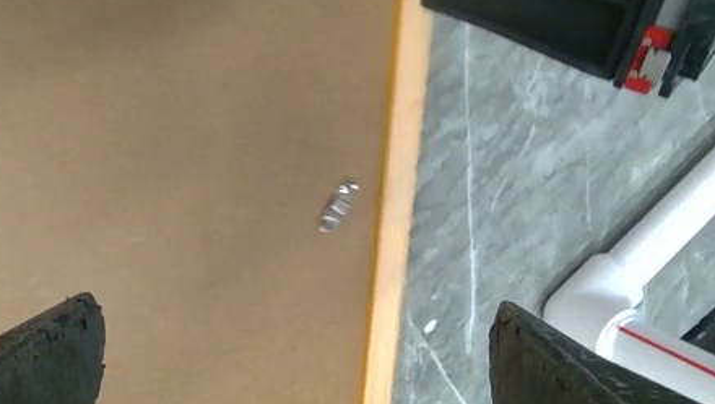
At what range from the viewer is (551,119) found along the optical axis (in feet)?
1.146

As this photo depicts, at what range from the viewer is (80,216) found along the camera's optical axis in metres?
0.250

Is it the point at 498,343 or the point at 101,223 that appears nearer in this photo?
the point at 498,343

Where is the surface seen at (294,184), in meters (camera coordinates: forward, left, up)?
(0.288, 0.026, 0.007)

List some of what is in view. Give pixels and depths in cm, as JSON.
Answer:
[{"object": "board", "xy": [44, 80], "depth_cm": 23.2}]

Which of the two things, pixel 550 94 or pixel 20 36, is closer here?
pixel 20 36

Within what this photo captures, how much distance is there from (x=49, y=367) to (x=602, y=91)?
31.2 centimetres

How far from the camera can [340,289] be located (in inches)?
12.29

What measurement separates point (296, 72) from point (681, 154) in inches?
9.56

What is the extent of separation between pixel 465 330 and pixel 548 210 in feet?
0.245

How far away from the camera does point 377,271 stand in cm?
31.6

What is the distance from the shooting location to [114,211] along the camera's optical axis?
25.5 cm

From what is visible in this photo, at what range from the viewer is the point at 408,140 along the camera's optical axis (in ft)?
1.001

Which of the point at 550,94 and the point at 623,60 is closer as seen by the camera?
the point at 623,60

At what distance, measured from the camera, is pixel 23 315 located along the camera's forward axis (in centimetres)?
24.9

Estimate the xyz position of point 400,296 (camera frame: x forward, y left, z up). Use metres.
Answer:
(0.330, -0.020, -0.045)

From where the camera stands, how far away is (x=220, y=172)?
272 millimetres
